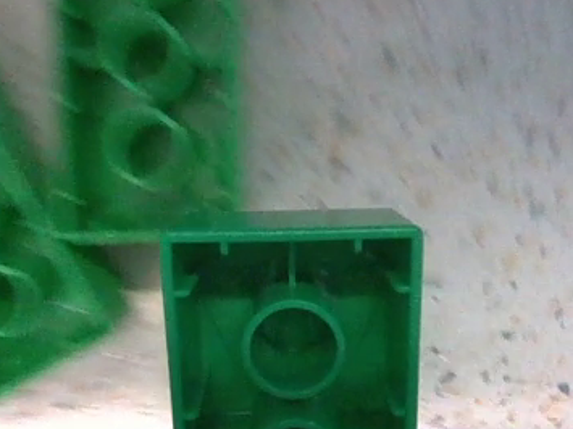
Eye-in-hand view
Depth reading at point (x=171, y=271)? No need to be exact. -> 3 inches
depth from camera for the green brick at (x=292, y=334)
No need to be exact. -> 3 inches
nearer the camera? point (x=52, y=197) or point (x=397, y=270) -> point (x=397, y=270)
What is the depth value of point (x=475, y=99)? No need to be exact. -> 5 inches
